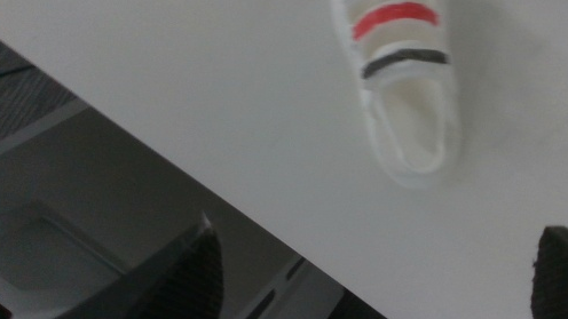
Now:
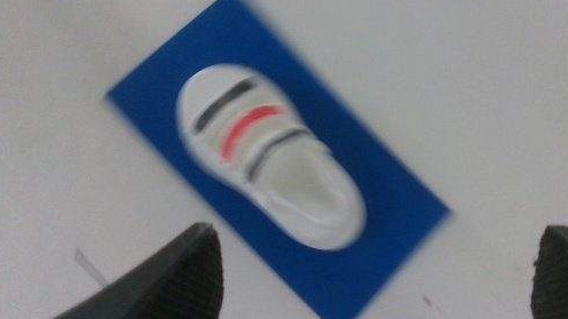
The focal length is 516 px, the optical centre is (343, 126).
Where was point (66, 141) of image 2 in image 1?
out of view
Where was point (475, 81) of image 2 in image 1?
out of view
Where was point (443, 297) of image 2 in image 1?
out of view
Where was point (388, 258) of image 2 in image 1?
out of view
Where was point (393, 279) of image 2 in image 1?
out of view
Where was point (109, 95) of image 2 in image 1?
out of view
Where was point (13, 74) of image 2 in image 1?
out of view
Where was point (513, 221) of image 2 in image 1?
out of view
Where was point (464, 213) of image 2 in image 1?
out of view
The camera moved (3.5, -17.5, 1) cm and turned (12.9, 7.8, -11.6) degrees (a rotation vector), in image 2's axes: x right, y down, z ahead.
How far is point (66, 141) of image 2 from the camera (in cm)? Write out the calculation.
In image 1: out of view, so can't triangulate
Estimated depth: about 28.6 cm
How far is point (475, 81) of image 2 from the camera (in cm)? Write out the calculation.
In image 1: out of view, so can't triangulate
Estimated depth: about 32.5 cm
